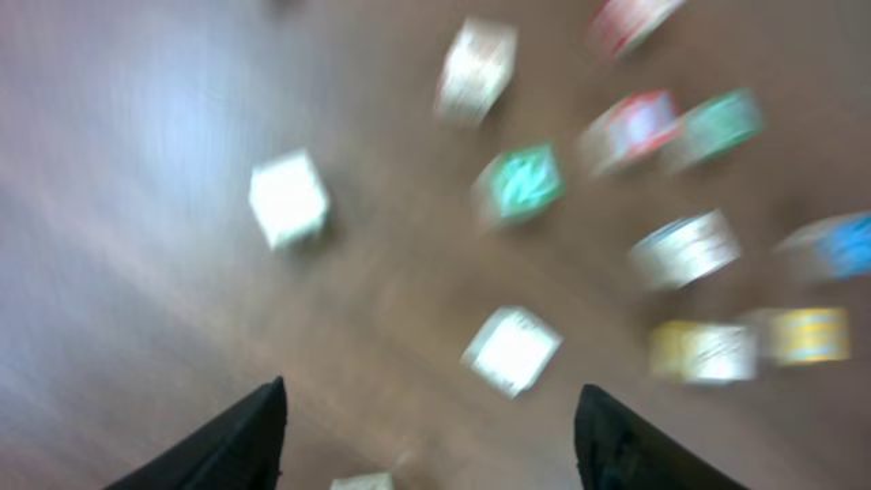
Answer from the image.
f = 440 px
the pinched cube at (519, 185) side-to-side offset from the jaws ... 5 cm to the right
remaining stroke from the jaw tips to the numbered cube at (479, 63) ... 19 cm
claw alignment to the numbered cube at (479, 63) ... 3 cm to the right, 6 cm up
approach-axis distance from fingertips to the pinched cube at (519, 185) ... 16 cm
